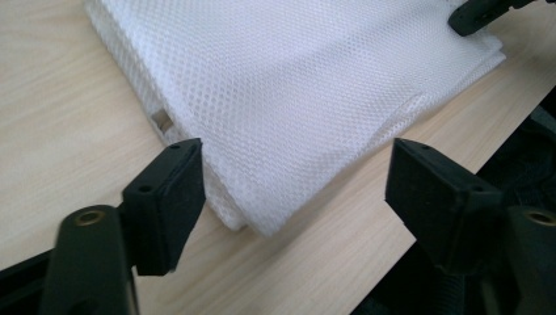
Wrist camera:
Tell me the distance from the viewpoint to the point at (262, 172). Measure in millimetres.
That's 173 millimetres.
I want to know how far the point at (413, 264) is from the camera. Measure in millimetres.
189 millimetres or so.
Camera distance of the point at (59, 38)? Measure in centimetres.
Looks like 18.3 centimetres.
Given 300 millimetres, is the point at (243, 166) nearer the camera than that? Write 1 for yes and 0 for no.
1
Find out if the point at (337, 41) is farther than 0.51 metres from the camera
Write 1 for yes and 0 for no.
0
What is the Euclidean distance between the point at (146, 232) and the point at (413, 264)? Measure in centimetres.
roughly 17.8 centimetres
